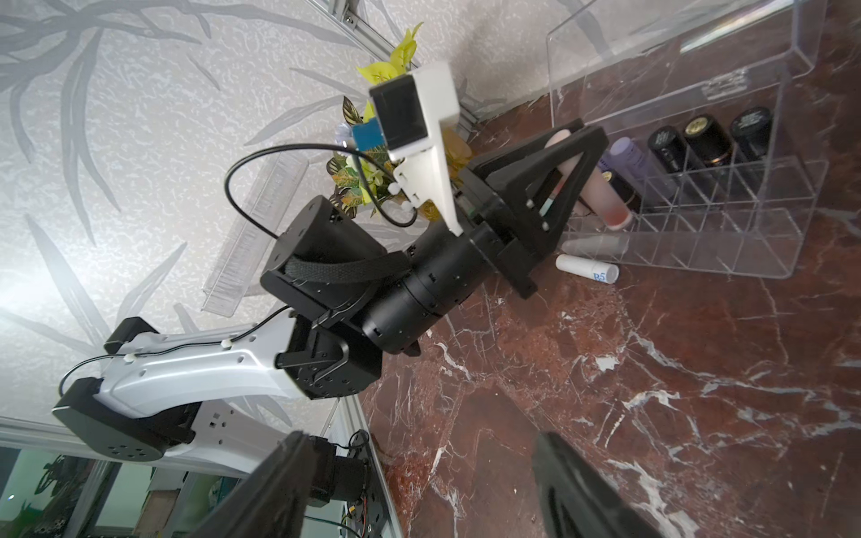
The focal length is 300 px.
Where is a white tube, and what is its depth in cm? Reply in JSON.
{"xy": [587, 267], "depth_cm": 32.6}
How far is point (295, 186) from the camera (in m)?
0.72
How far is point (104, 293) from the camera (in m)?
0.63
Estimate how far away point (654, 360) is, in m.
0.26
